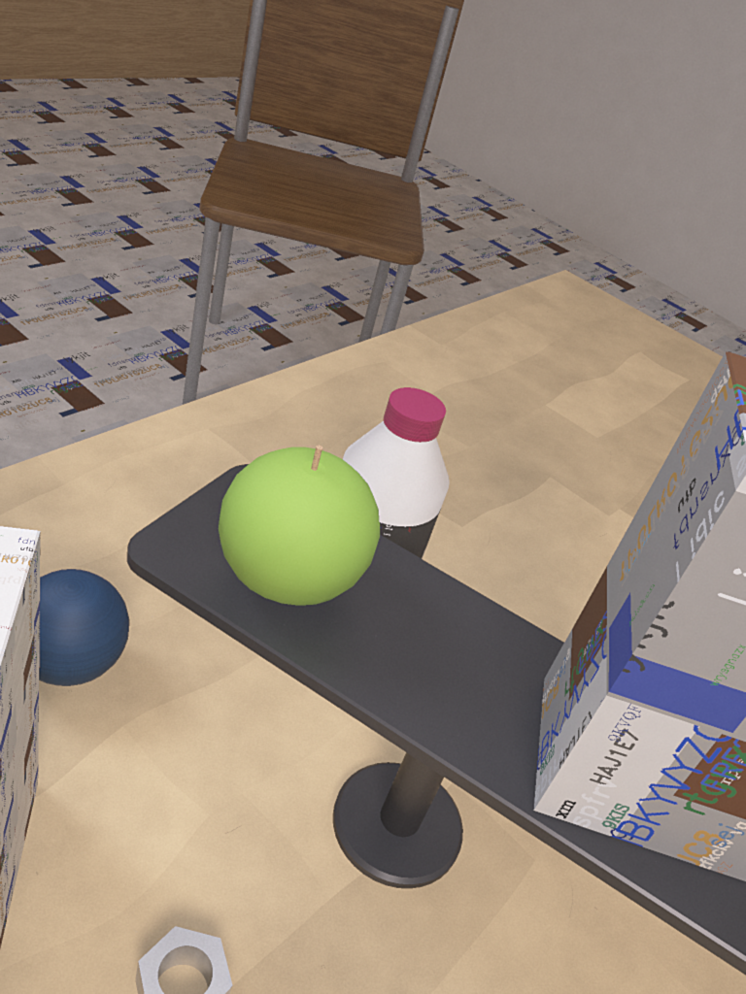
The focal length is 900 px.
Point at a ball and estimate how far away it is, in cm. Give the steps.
Pixel: (80, 627)
Endpoints: (83, 683), (85, 571)
Size in pixels = sqrt((85 - 83)^2 + (683 - 571)^2) = 112 px
Actual size: about 5.3 cm
Distance from the camera = focal length * actual size / size in pixels = 900 * 5.3 / 112 = 42.6 cm
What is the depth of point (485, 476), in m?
0.673
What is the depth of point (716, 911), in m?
0.302
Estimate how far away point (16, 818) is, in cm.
34.4
